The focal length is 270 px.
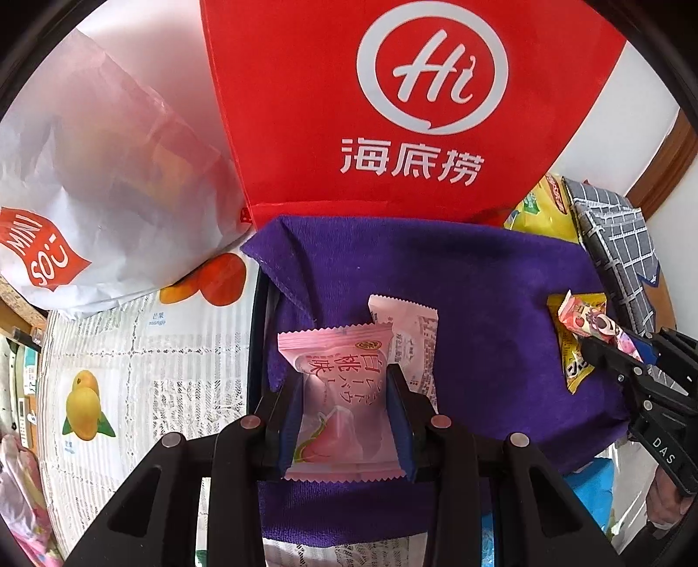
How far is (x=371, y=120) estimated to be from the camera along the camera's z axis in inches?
4.91

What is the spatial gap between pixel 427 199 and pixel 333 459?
0.176m

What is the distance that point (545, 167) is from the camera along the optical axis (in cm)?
14.2

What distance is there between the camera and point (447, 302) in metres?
0.203

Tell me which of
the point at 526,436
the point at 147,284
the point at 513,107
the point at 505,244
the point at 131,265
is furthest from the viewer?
the point at 505,244

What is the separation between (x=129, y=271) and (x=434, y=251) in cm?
23.9

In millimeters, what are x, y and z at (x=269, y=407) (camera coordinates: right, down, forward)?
(-25, 35, 84)

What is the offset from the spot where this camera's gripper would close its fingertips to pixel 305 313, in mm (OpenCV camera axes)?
(-27, -27, 48)

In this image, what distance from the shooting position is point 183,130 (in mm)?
135

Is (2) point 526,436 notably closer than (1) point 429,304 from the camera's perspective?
Yes

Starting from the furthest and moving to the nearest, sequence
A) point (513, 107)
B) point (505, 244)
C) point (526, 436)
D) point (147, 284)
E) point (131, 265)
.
point (505, 244) → point (147, 284) → point (131, 265) → point (513, 107) → point (526, 436)

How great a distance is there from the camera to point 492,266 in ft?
0.720

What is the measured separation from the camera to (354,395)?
0.346 feet

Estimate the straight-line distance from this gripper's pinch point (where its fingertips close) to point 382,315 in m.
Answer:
0.059

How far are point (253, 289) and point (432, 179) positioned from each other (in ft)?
0.514

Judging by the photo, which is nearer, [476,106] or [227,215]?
[476,106]

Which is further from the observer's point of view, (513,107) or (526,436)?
(513,107)

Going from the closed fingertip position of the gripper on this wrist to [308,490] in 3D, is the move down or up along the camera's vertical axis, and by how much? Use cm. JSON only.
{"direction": "down", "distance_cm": 7.5}

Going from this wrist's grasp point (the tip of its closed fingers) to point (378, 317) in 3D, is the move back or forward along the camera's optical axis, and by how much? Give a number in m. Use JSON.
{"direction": "forward", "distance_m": 0.046}

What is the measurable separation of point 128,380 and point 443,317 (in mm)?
258

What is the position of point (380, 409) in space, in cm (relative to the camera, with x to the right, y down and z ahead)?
(1.5, 4.5, 10.7)

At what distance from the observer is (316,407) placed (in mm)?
104

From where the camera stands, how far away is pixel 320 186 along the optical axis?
0.169 m

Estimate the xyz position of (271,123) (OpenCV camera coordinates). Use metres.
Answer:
(-0.041, -0.099, 0.120)

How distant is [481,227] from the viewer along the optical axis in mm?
202

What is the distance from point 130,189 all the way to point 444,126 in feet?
0.617

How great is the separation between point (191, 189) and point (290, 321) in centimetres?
11.8
